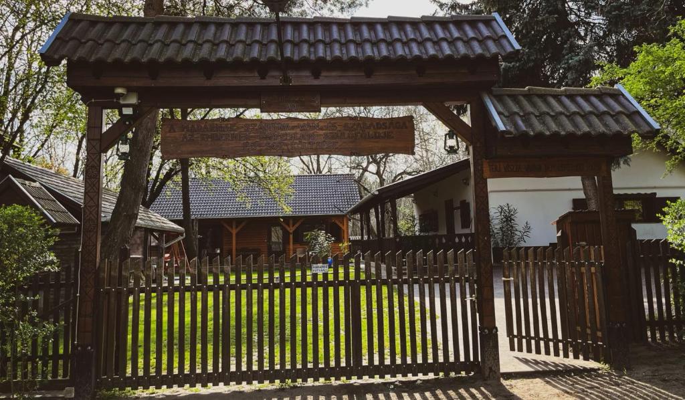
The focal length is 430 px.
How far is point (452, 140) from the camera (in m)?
6.801
